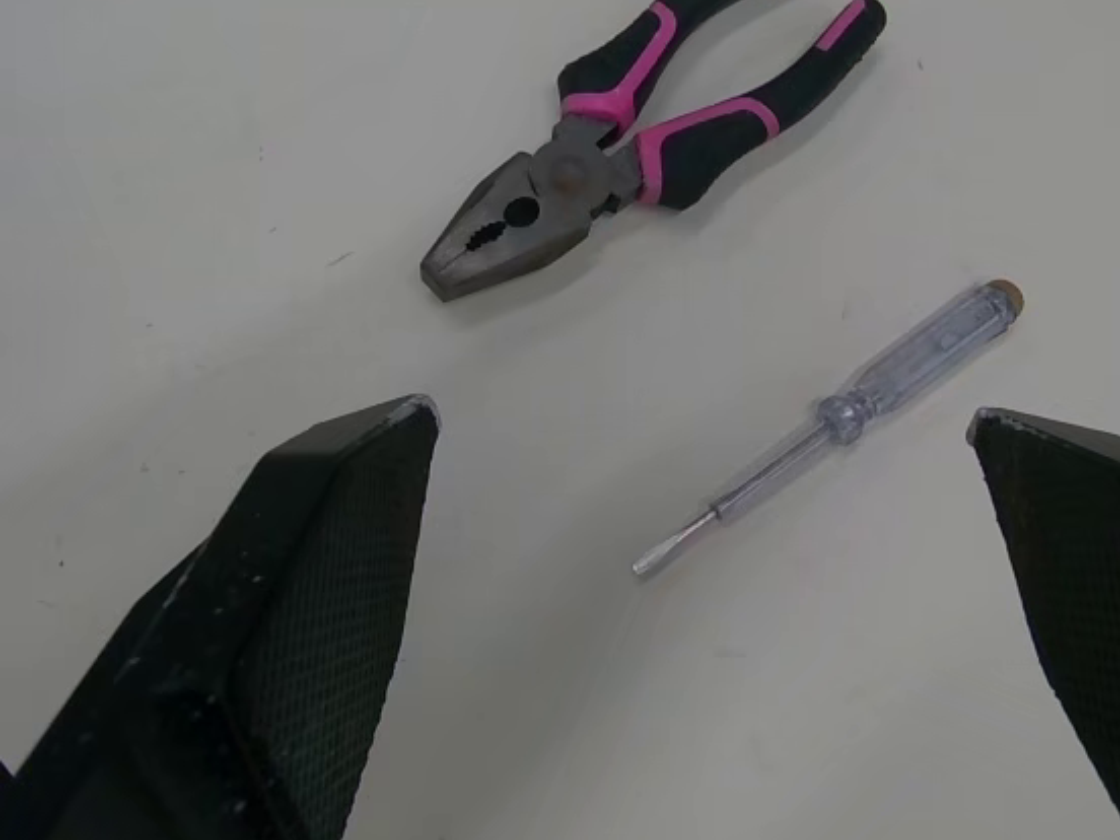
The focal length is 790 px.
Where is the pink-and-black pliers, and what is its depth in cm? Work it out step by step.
Pixel: (538, 203)
Opposite edges: (586, 56), (697, 201)
Apparent size = sqrt((697 - 586)^2 + (201 - 56)^2) = 183 px
Real size: about 4.7 cm
Depth = focal length * real size / apparent size = 790 * 4.7 / 183 = 20.3 cm
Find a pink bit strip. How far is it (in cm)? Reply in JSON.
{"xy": [615, 106], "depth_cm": 20.1}
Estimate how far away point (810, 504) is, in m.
0.199
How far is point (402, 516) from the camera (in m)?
0.089
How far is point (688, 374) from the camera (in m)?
0.201
